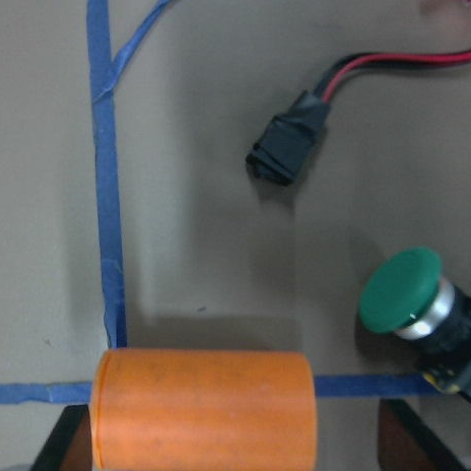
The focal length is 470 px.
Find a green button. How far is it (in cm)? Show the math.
Location: (404, 294)
Edges: (364, 326), (435, 255)
Size in the image = sqrt((435 - 364)^2 + (326 - 255)^2) = 100 px
Physical size ≈ 3.8 cm
Depth = focal length * physical size / size in the image = 470 * 3.8 / 100 = 17.9 cm
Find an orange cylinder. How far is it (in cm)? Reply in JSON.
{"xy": [204, 411], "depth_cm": 15.9}
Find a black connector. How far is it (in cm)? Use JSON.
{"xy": [287, 151], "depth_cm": 18.7}
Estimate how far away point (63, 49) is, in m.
0.202
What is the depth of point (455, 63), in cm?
19.4
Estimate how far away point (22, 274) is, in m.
0.211
